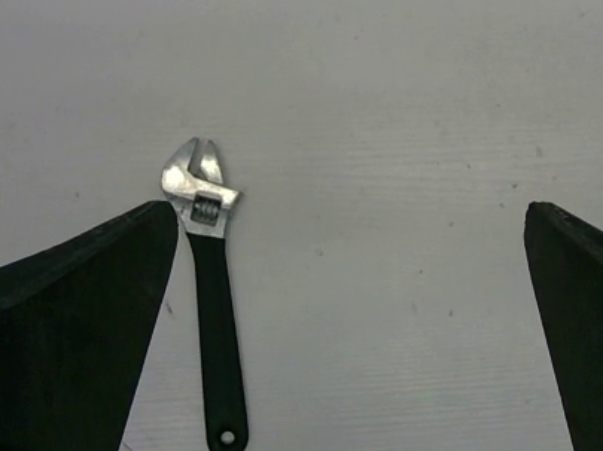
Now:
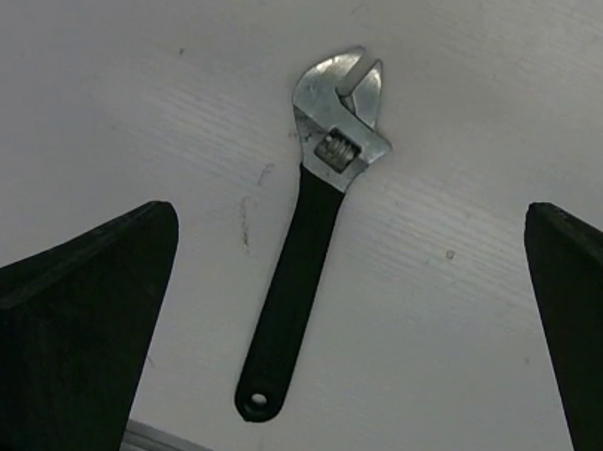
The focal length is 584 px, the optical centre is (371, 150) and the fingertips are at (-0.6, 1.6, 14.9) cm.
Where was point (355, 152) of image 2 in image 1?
[217, 205]
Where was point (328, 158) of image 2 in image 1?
[202, 219]
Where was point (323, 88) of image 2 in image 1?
[179, 173]
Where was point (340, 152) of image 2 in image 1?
[208, 211]
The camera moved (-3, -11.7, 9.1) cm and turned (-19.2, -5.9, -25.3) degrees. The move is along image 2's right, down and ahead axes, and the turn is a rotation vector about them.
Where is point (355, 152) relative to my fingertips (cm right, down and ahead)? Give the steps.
In image 1: (217, 205)
Lens distortion: small
Corrected for the turn = (217, 205) rotated by (19.2, 5.9, 25.3) degrees = (308, -47)
Parallax in y = -47 - 152 = -199 px
Pixels from centre = -47 - 150 = -197 px
Depth = (focal length * move down - pixels from centre * move ahead) / parallax = (584 * (-11.7) - (-197) * 9.1) / (-199) = (-6832.8 - (-1792.7)) / (-199) = -5040.1 / (-199) = 25.3 cm
Right of the camera = (x - centre x) * depth / focal length = (355 - 371) * 25.3 / 584 = -0.7 cm
Down from the camera = (y - centre y) * depth / focal length = (152 - 150) * 25.3 / 584 = 0.1 cm
From the fingertips = (right, down, depth) - fingertips = (-0.7, 0.1, 25.3) - (-0.6, 1.6, 14.9) = (-0.1, -1.5, 10.4) cm
Between the fingers? no
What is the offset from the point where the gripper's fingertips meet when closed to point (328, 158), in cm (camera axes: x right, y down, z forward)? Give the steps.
In image 1: (202, 219)
Lens distortion: small
Corrected for the turn = (202, 219) rotated by (19.2, 5.9, 25.3) degrees = (289, -40)
Parallax in y = -40 - 158 = -198 px
Pixels from centre = -40 - 150 = -190 px
Depth = (focal length * move down - pixels from centre * move ahead) / parallax = (584 * (-11.7) - (-190) * 9.1) / (-198) = (-6832.8 - (-1729)) / (-198) = -5103.8 / (-198) = 25.8 cm
Right of the camera = (x - centre x) * depth / focal length = (328 - 371) * 25.8 / 584 = -1.9 cm
Down from the camera = (y - centre y) * depth / focal length = (158 - 150) * 25.8 / 584 = 0.4 cm
From the fingertips = (right, down, depth) - fingertips = (-1.9, 0.4, 25.8) - (-0.6, 1.6, 14.9) = (-1.3, -1.2, 10.9) cm
Between the fingers? no
